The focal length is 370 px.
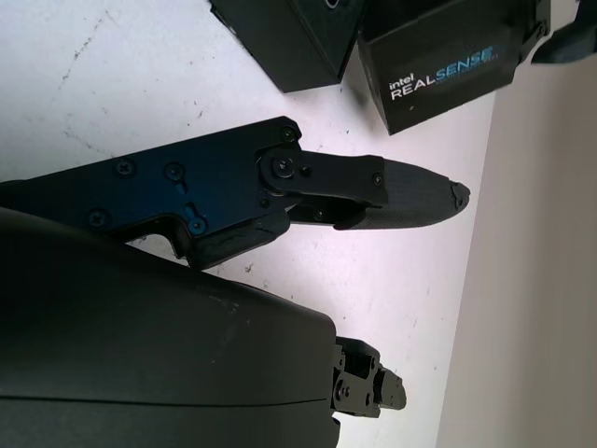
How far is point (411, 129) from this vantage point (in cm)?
32.3

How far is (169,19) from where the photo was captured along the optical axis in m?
0.142

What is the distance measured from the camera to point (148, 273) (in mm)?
60

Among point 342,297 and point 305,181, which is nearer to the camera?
point 305,181

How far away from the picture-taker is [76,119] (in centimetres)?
12.0

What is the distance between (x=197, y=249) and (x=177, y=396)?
0.029 metres

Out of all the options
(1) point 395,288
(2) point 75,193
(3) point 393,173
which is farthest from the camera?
(1) point 395,288

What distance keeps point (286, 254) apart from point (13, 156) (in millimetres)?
129

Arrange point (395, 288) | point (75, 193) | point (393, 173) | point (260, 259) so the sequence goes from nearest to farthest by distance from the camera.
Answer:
point (75, 193) < point (393, 173) < point (260, 259) < point (395, 288)

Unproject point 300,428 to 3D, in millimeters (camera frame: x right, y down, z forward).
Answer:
(-1, 49, 88)

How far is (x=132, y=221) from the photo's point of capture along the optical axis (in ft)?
0.232

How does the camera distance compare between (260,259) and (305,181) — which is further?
(260,259)

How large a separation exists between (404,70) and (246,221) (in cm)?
16.0

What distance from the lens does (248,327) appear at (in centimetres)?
7.5

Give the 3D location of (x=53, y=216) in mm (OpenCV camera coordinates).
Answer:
(-45, -2, 65)

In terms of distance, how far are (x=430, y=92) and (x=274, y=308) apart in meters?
0.187

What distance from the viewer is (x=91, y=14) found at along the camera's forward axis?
0.399ft

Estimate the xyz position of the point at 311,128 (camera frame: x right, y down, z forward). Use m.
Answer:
(0.003, -0.057, 0.215)

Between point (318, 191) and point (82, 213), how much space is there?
0.162 ft

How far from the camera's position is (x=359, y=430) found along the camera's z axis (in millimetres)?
281

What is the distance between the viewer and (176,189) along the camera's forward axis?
0.075 m

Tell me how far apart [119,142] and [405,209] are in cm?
10.3

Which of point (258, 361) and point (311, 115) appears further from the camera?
point (311, 115)
